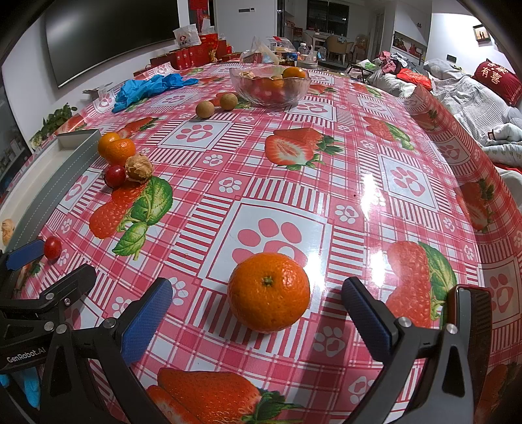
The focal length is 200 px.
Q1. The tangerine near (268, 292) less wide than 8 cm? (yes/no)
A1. Yes

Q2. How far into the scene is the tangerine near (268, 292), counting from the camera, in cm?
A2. I'd say 7.7 cm.

